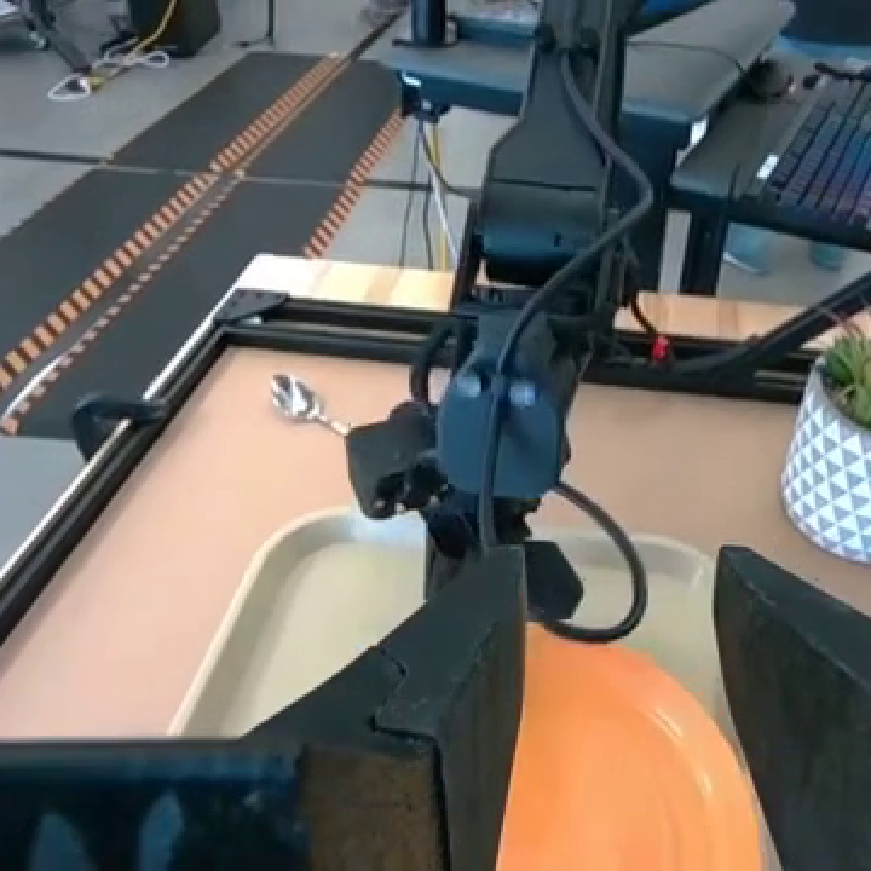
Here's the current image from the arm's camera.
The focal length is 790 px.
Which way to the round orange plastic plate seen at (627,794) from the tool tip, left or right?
right

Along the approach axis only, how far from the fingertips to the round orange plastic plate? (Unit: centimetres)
around 26.5 cm

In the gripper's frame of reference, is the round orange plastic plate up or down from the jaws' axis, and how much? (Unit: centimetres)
down by 29.7 cm

